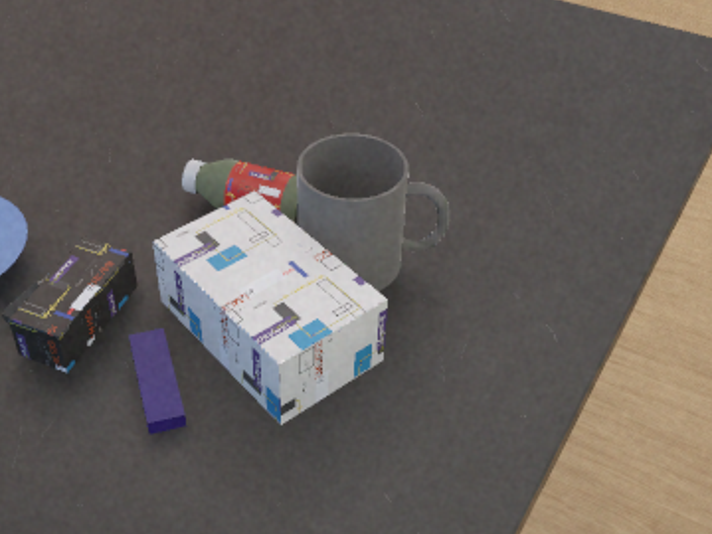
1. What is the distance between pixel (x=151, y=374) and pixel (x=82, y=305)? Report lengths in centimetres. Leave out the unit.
8
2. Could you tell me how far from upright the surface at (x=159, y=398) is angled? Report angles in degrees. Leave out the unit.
90
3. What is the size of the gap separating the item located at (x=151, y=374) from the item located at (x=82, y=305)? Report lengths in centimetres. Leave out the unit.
3
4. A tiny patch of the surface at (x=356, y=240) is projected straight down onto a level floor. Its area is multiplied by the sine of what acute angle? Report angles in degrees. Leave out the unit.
0
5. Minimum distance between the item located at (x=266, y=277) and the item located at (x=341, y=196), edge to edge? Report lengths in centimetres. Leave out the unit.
1
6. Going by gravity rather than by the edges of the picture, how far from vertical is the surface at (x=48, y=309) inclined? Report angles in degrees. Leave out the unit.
90
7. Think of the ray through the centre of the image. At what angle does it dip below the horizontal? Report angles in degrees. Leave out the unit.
43
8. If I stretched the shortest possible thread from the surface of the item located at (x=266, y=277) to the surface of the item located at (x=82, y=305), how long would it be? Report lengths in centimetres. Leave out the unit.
3
